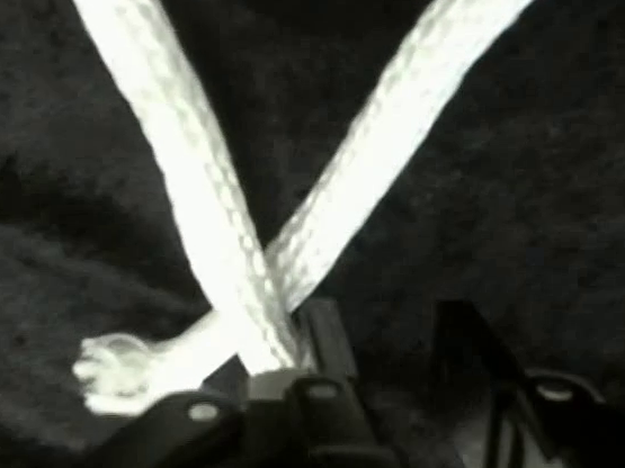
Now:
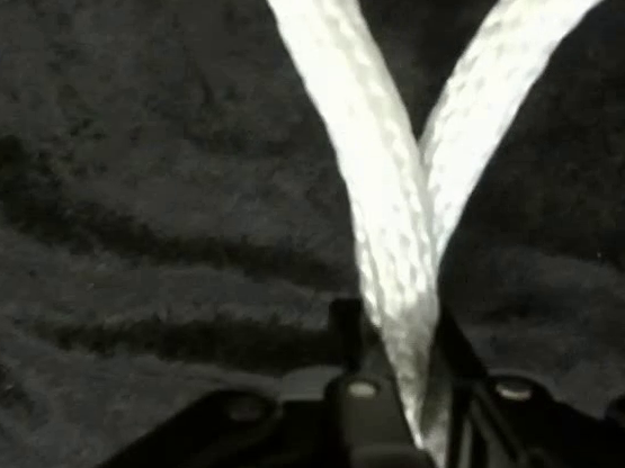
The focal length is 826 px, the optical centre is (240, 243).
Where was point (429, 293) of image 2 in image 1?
moved
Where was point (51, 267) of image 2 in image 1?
out of view
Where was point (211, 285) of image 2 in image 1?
out of view
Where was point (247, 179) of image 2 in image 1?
out of view
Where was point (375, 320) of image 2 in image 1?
moved
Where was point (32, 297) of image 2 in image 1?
out of view
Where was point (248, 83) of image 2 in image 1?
out of view
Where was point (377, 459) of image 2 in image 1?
on the gripper
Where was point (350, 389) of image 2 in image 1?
on the gripper
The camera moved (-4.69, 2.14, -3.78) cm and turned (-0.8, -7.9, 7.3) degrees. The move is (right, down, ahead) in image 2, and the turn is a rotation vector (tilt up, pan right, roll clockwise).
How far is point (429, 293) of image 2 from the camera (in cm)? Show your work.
Same point in image 1: it moved, so can't triangulate
Estimated depth ≈ 15.3 cm
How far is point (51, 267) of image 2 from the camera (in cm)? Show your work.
Same point in image 1: out of view, so can't triangulate
Estimated depth ≈ 26.1 cm
